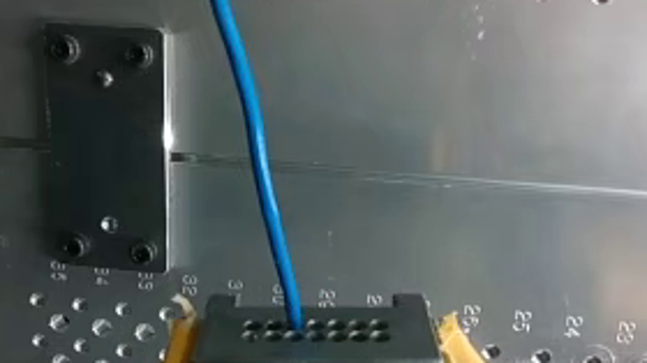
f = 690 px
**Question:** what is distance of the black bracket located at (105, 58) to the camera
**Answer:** About 10.7 inches.

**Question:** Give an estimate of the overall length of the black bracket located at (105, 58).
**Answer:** It's about 3.8 inches long.

